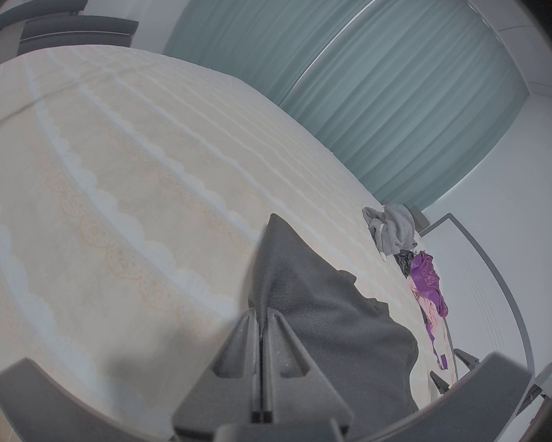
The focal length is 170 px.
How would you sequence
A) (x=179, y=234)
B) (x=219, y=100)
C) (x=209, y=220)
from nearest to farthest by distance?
1. (x=179, y=234)
2. (x=209, y=220)
3. (x=219, y=100)

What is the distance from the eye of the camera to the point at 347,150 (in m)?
1.387

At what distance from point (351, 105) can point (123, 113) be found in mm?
1552

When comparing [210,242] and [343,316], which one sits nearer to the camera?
[210,242]

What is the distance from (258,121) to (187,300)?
0.477 meters

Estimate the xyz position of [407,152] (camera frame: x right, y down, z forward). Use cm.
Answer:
(115.7, -59.4, 122.0)

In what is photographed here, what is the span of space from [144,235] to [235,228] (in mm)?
77

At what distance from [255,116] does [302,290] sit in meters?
0.501

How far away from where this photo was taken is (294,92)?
1.242m

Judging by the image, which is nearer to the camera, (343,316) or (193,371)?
(193,371)

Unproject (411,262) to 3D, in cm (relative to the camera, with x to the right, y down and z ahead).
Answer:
(48.2, 14.0, 49.9)

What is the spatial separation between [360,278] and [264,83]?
166.2cm

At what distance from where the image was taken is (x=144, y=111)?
0.165 meters

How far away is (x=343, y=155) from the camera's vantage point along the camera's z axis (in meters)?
1.417

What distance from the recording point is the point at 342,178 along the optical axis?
2.267ft

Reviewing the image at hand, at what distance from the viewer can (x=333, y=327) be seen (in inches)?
5.15

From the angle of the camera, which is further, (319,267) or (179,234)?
(319,267)

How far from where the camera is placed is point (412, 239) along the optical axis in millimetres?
485

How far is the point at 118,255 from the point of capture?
0.074 m

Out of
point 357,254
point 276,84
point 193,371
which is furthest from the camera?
point 276,84

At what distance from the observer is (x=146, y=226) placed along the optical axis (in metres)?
0.097

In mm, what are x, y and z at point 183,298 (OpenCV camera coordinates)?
(-55, 47, 87)

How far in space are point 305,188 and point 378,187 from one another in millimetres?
1495
